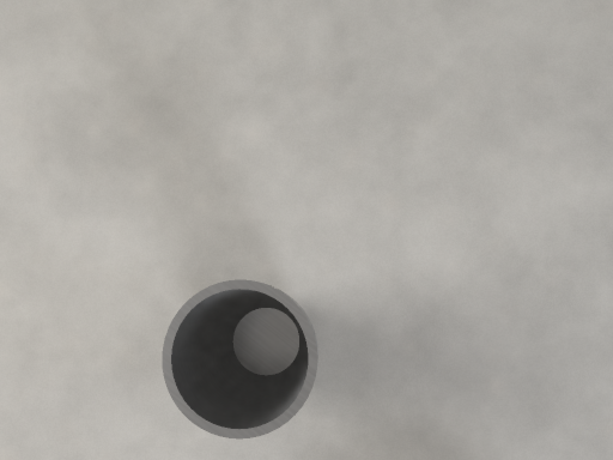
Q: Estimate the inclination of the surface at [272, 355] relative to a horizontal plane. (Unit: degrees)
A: 0
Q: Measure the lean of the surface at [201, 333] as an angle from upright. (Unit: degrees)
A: 5
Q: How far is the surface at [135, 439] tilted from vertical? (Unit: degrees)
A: 90
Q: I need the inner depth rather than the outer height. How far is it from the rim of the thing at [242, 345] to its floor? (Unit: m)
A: 0.094
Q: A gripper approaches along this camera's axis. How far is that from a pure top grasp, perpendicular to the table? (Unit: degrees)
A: 7
